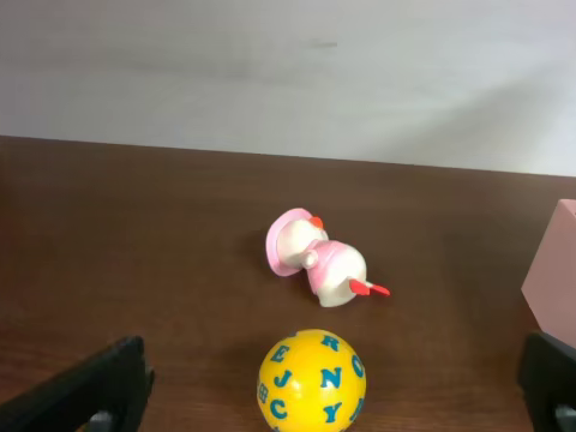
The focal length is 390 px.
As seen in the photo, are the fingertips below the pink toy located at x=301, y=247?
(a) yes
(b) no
a
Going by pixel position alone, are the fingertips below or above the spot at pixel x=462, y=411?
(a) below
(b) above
b
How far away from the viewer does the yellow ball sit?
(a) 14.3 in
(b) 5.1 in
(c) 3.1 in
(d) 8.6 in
d
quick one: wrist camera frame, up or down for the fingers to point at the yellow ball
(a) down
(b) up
a
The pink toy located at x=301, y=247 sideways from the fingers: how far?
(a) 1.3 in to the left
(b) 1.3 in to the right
a
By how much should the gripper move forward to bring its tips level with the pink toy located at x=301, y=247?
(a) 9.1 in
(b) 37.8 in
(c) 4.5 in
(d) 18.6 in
a
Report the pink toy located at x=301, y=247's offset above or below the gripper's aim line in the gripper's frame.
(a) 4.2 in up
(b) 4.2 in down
b
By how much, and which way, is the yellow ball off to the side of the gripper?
0.6 in to the left.
